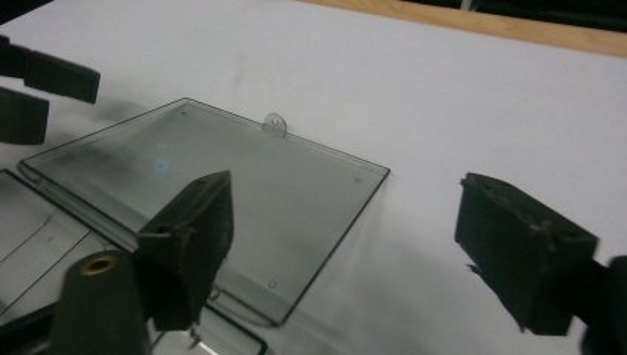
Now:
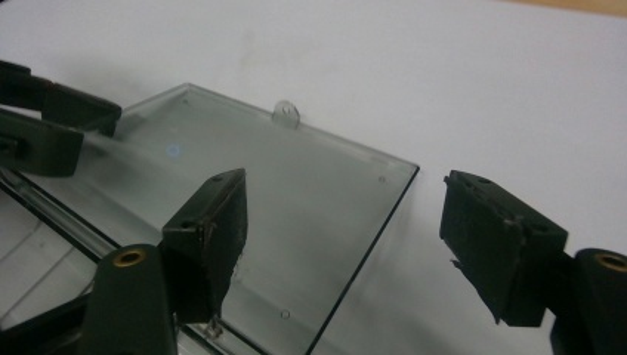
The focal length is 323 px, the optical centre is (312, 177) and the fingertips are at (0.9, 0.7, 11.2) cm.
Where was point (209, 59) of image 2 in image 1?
[206, 77]
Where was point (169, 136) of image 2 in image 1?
[168, 145]
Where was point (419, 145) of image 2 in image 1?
[396, 154]
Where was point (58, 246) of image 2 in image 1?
[67, 238]
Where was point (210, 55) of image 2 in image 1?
[207, 73]
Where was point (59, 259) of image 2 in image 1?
[66, 252]
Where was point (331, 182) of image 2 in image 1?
[313, 183]
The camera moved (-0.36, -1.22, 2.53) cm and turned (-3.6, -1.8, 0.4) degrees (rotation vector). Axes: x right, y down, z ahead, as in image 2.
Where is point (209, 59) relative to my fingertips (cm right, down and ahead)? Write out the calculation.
In image 1: (206, 77)
Lens distortion: small
With the camera's turn undone = (206, 77) rotated by (3.6, 1.8, -0.4) degrees = (214, 56)
Parallax in x = 214 - 209 = 5 px, too small to triangulate
Depth by eye ~ 26.8 cm
Right of the camera ~ -8.7 cm
Down from the camera ~ -9.8 cm
Offset = (right, down, depth) - fingertips = (-8.7, -9.8, 26.8) - (0.9, 0.7, 11.2) = (-9.6, -10.5, 15.6) cm
Between the fingers? no
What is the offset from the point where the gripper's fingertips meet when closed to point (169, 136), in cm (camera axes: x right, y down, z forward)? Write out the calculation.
In image 1: (168, 145)
Lens distortion: small, but the parallax is too slight for a reliable depth
Depth by eye ~ 22.0 cm
Right of the camera ~ -9.9 cm
Down from the camera ~ -2.8 cm
Offset = (right, down, depth) - fingertips = (-9.9, -2.8, 22.0) - (0.9, 0.7, 11.2) = (-10.8, -3.5, 10.8) cm
Between the fingers? no
